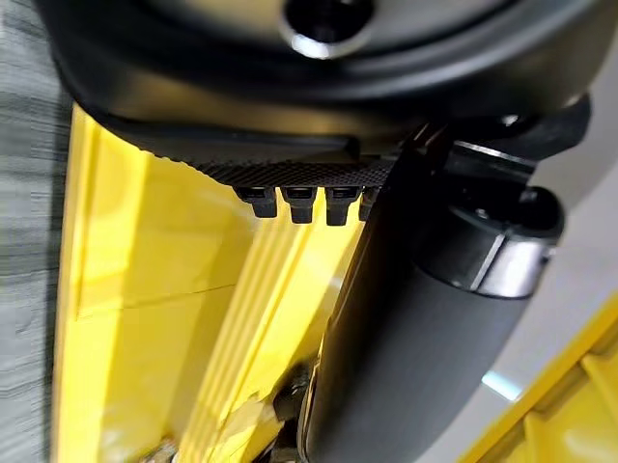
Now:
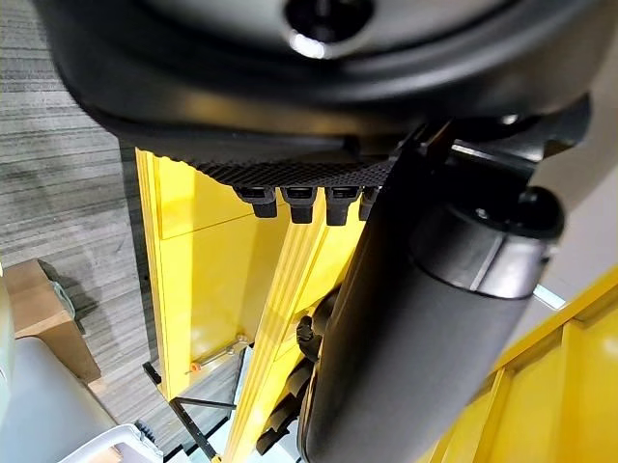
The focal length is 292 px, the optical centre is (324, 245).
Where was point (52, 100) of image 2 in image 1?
out of view
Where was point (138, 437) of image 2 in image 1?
out of view
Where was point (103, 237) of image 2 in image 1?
[7, 314]
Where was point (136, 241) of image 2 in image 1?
[48, 319]
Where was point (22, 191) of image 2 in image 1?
out of view
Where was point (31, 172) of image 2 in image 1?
out of view
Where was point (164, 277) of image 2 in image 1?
[73, 365]
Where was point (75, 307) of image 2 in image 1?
out of view
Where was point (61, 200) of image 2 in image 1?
out of view
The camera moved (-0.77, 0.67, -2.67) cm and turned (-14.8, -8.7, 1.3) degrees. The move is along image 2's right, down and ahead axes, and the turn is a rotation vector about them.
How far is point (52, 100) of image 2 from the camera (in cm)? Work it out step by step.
Same point in image 1: out of view, so can't triangulate
Estimated depth ≈ 55.1 cm
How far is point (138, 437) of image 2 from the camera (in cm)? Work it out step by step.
Same point in image 1: out of view, so can't triangulate
Estimated depth ≈ 57.3 cm
